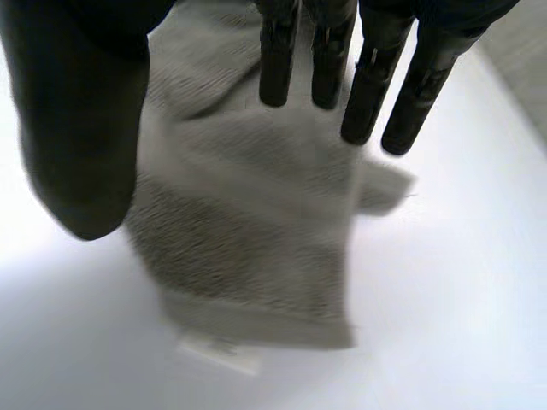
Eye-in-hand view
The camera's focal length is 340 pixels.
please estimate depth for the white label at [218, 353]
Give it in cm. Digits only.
19.3
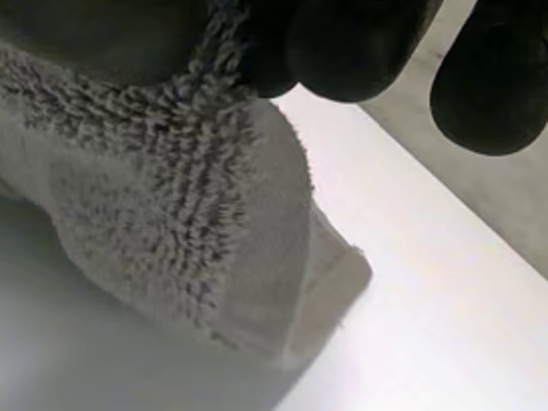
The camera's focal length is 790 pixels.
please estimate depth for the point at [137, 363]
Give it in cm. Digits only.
29.5
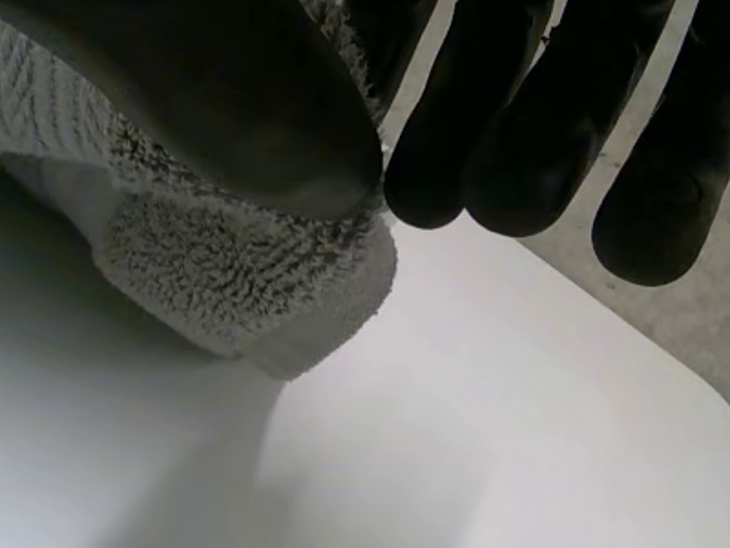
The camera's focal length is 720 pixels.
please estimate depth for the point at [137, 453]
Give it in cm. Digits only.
24.2
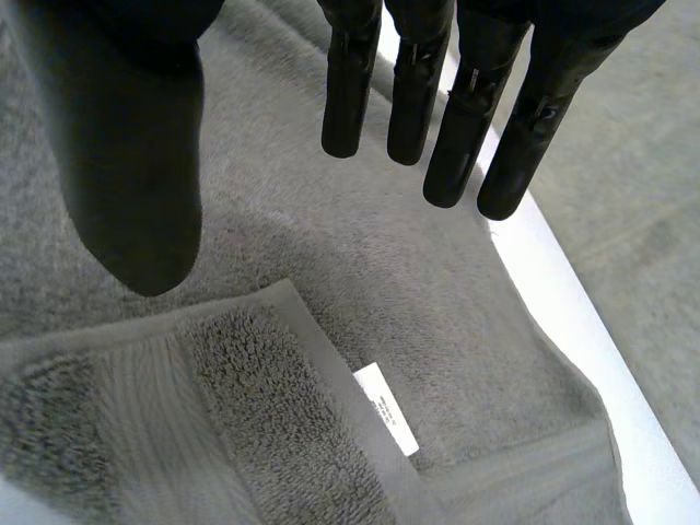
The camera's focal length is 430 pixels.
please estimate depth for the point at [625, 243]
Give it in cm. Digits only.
56.0
